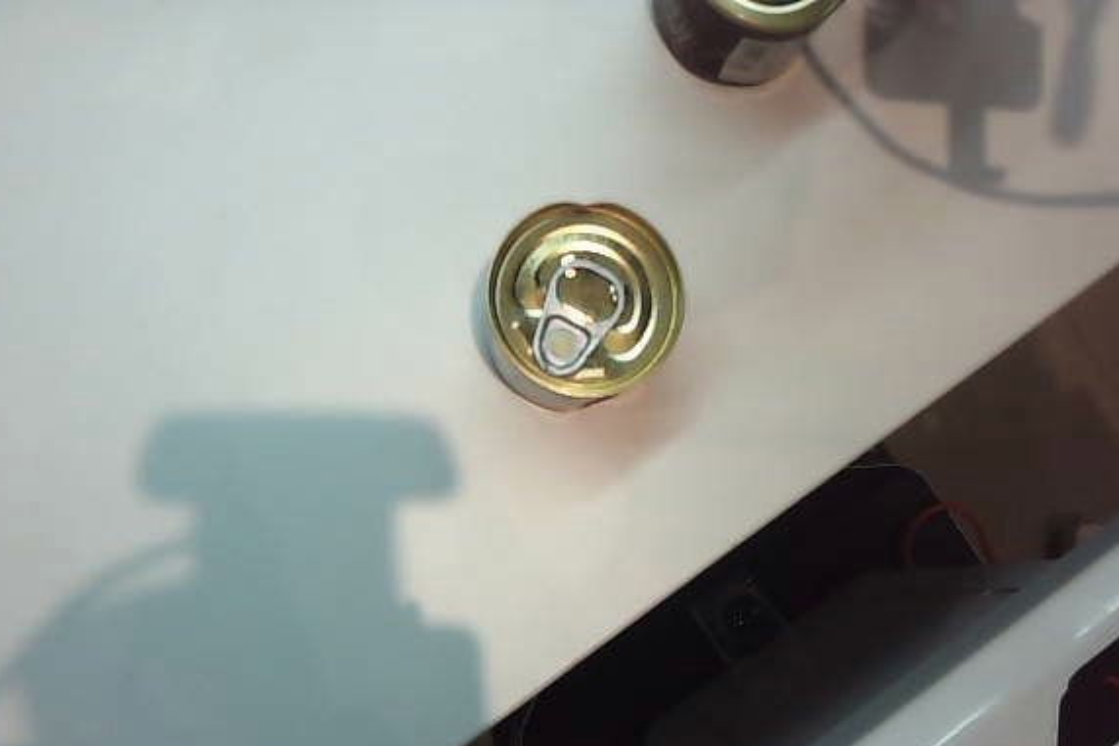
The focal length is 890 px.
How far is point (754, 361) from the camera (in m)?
0.284
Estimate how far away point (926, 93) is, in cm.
29.5
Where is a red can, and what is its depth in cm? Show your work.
Pixel: (578, 306)
Edge pixels: (508, 235), (646, 374)
Apparent span = √((646 − 508)² + (374 − 235)²) = 196 px
Real span ≈ 5.3 cm
Depth = focal length × real span / apparent span = 890 × 5.3 / 196 = 24.1 cm
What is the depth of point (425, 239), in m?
0.273
